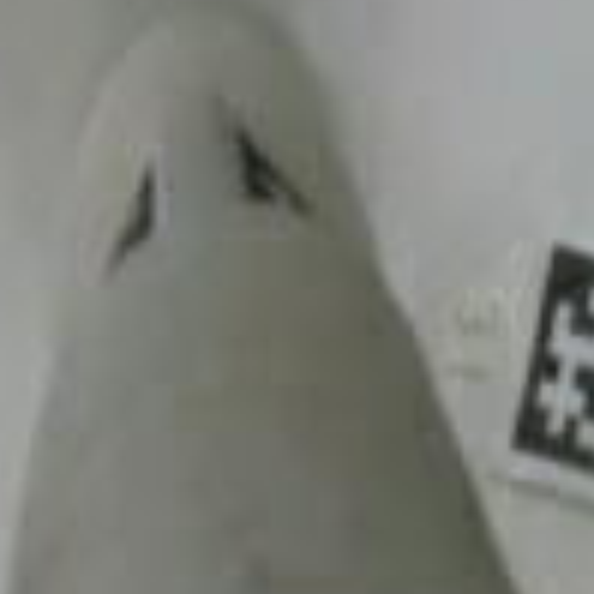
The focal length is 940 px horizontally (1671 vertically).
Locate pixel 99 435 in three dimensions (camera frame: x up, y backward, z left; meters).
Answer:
(-0.006, -0.069, 0.015)

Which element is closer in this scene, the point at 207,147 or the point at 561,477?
the point at 207,147

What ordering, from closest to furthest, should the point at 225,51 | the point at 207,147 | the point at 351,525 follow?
1. the point at 351,525
2. the point at 207,147
3. the point at 225,51

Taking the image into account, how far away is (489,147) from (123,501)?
0.097 metres

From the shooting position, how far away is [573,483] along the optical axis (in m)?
0.161

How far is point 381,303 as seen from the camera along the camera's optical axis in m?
0.084

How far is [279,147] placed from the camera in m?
0.117

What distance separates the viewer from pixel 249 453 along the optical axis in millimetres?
60

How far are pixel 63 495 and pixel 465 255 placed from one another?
0.093 metres

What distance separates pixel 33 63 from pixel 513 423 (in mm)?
82

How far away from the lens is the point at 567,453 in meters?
0.160

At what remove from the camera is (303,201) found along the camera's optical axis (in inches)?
4.35

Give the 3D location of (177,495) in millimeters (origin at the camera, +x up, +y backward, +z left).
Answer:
(-7, -59, 8)

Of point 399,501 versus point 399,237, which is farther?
point 399,237

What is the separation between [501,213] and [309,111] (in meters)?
0.032

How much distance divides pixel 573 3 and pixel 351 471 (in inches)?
3.79

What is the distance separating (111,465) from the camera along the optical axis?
66 mm

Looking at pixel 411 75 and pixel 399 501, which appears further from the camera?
pixel 411 75

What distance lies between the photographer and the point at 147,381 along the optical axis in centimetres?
7.0

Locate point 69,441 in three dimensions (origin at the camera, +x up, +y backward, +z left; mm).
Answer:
(-6, -73, 18)

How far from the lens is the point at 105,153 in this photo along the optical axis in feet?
0.424

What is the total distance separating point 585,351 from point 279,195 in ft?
0.236

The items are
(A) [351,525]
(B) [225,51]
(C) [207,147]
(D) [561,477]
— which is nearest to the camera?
(A) [351,525]
